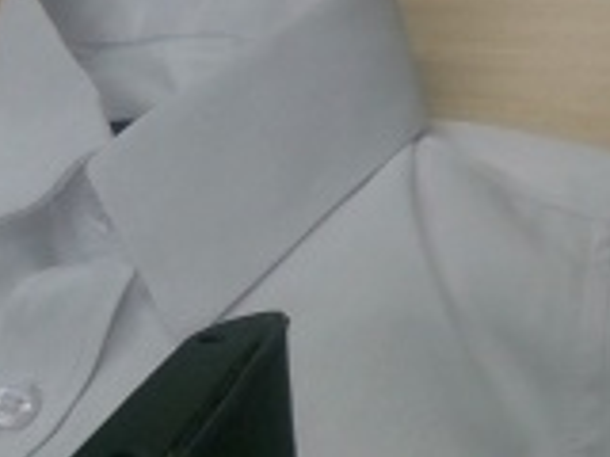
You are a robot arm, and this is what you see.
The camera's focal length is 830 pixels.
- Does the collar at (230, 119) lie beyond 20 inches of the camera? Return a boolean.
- false
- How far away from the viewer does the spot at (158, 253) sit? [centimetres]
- The estimated depth of the spot at (158, 253) from the camera is 20.7 centimetres.
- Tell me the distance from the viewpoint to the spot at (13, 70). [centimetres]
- In camera coordinates, the spot at (13, 70) has a depth of 26.1 centimetres.
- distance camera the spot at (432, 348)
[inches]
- The spot at (432, 348) has a depth from the camera of 7.3 inches.
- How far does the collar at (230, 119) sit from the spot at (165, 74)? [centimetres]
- The real-world distance between the spot at (165, 74) and the collar at (230, 119) is approximately 5.5 centimetres.
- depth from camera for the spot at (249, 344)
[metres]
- The camera sees the spot at (249, 344) at a depth of 0.093 metres.
